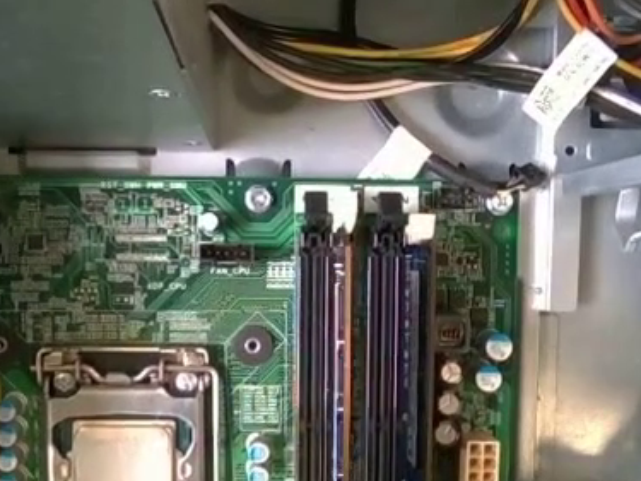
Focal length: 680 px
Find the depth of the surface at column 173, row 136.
18.3 centimetres

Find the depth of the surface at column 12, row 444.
18.6 centimetres

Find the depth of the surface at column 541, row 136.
21.9 centimetres

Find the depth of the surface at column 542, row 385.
22.6 centimetres

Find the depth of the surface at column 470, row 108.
22.0 centimetres

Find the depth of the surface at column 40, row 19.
9.0 centimetres

